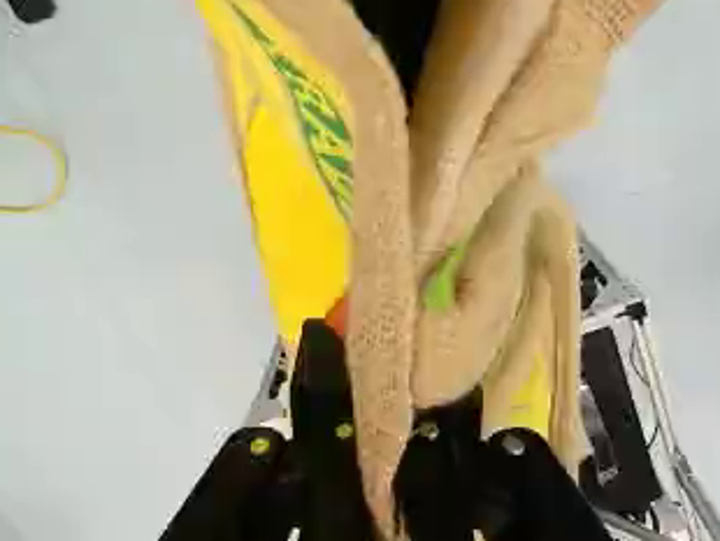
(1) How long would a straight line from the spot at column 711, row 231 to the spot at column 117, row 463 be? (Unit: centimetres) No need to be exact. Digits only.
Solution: 156
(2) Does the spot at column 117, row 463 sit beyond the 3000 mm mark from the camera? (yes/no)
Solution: no
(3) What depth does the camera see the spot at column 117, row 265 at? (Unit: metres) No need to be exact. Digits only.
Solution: 1.29
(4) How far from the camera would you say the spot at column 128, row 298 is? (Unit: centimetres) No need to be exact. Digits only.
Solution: 133
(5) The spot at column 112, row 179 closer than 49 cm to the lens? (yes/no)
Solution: no
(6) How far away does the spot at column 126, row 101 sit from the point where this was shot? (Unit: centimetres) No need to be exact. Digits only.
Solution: 113
